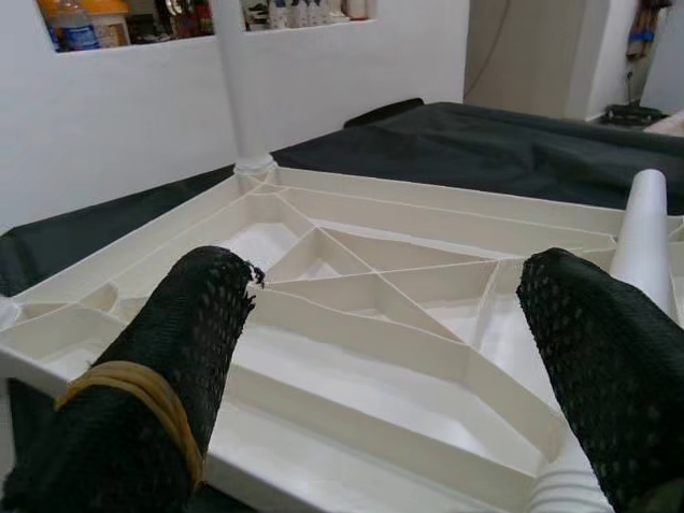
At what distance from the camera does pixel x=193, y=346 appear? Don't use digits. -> seven centimetres
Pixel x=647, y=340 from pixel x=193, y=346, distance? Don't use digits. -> seven centimetres
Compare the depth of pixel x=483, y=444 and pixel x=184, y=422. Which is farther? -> pixel x=483, y=444
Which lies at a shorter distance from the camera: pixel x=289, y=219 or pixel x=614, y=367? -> pixel x=614, y=367
